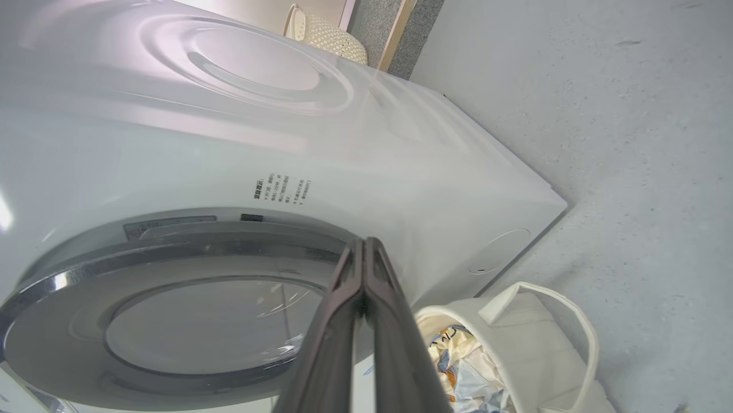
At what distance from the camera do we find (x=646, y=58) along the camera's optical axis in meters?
0.384

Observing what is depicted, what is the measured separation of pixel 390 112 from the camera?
0.419m

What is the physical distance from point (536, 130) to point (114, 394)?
0.813m

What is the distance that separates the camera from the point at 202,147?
20.3 centimetres

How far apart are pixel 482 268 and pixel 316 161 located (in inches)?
14.92

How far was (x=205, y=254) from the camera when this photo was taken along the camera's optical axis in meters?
0.219

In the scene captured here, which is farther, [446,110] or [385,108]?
[446,110]

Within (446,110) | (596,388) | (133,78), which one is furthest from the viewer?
(446,110)

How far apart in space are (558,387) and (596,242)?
222 millimetres

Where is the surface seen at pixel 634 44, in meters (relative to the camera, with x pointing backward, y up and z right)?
(-0.398, 0.242, 0.406)

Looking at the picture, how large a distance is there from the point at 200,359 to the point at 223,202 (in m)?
0.367

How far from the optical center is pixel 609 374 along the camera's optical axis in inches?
15.14

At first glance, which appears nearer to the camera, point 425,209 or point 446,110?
point 425,209

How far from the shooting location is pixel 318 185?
25.5 cm

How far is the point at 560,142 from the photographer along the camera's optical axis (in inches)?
18.96

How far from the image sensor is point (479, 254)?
0.445 meters

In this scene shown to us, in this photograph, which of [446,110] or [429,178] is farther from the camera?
[446,110]

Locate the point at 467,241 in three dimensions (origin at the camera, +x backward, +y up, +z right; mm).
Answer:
(-405, -50, 149)

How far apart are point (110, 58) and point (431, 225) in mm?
352

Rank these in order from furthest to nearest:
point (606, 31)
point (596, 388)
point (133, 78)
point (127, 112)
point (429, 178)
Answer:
point (606, 31), point (596, 388), point (429, 178), point (133, 78), point (127, 112)

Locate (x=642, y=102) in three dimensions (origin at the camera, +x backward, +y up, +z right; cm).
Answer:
(-38.6, 14.8, 40.1)

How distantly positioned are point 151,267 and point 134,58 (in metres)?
0.183

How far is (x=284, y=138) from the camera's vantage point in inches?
9.38
